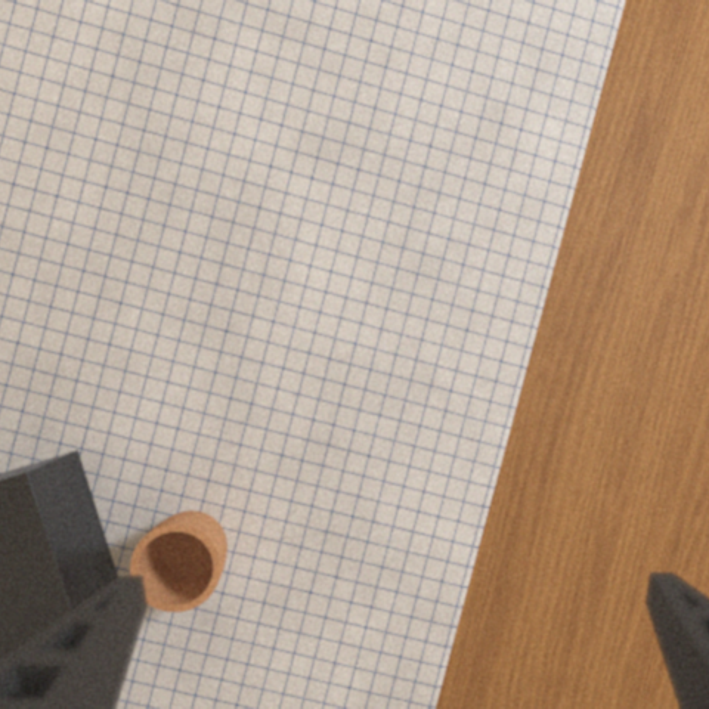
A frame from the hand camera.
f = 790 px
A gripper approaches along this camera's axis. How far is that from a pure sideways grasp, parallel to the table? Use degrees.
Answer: 88
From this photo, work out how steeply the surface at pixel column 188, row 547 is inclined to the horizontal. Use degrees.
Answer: 0
